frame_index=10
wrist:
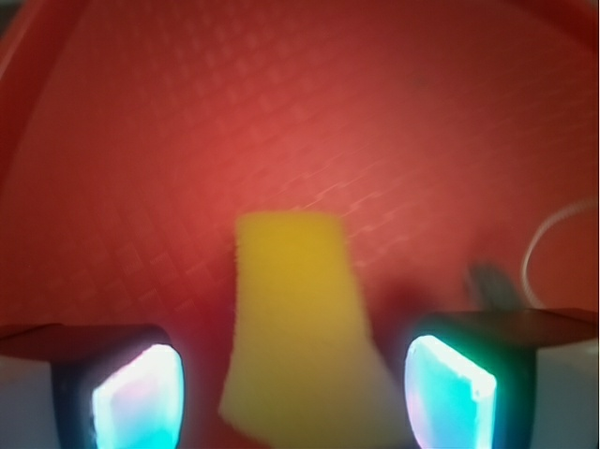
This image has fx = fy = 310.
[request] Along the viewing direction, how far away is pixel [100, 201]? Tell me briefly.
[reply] Estimated at 103 millimeters.
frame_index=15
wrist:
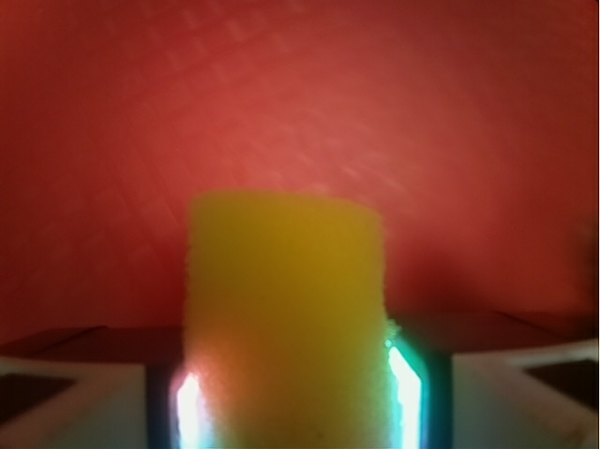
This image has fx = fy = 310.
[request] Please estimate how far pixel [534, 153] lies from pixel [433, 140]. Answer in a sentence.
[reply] The distance is about 34 millimeters.
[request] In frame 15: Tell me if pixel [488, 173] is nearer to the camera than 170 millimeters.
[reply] yep
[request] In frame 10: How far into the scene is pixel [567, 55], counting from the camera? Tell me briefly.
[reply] 119 millimeters, roughly.
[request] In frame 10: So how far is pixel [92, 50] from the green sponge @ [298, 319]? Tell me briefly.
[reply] About 125 millimeters.
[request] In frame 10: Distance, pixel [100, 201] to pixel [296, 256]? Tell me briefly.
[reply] Estimated: 69 millimeters.
